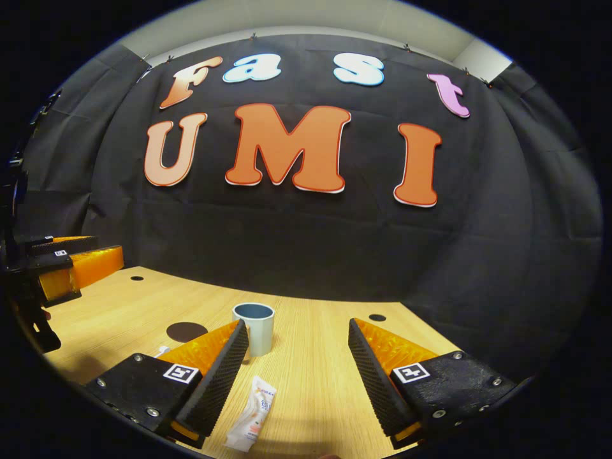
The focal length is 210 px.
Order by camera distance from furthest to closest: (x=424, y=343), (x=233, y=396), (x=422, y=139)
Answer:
(x=422, y=139) > (x=424, y=343) > (x=233, y=396)

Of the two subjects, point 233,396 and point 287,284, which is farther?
point 287,284

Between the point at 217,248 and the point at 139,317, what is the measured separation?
0.37 meters

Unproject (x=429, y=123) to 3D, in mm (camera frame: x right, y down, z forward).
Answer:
(427, -425, 547)

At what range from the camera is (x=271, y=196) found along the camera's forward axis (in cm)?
62.3

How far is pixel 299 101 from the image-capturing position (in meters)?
0.58

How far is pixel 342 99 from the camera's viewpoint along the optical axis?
56.5 centimetres

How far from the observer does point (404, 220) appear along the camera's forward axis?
594 mm

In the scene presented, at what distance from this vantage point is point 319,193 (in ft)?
2.00

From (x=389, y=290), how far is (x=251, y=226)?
0.50m

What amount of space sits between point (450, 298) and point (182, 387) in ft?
2.69

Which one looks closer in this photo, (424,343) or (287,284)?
(424,343)

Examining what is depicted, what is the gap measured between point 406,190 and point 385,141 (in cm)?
18.5

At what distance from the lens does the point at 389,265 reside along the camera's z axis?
0.61m

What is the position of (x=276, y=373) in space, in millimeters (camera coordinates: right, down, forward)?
(-42, 258, 259)

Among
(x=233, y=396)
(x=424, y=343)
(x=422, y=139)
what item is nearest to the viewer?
(x=233, y=396)

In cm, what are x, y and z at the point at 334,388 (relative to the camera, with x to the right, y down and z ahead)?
(5.0, 27.0, 22.9)

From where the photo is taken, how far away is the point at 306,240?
0.63 m

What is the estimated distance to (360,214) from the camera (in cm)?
60.5

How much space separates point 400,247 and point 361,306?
239 millimetres

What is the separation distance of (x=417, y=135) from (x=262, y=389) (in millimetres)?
821

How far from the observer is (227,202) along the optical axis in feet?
2.09
